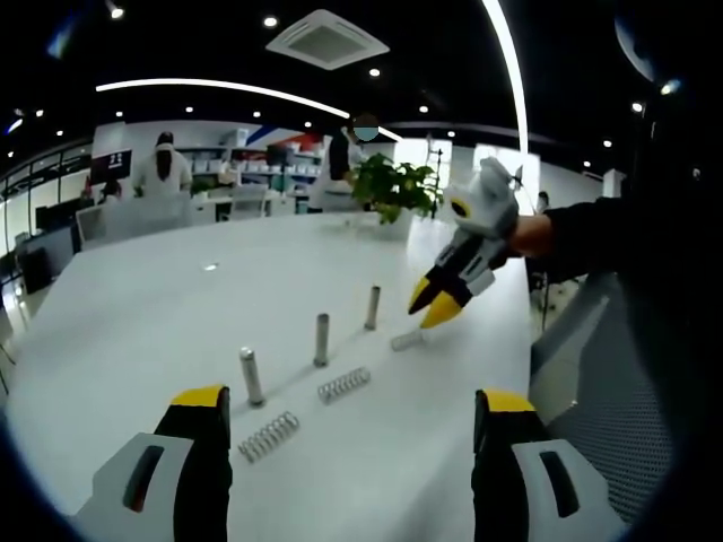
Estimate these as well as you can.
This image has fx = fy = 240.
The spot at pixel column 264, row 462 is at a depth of 4.9in.
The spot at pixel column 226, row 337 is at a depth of 10.0in.
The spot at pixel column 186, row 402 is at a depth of 2.7in.
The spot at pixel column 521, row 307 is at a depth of 17.0in.
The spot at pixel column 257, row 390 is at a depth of 6.6in.
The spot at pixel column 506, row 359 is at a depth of 10.5in.
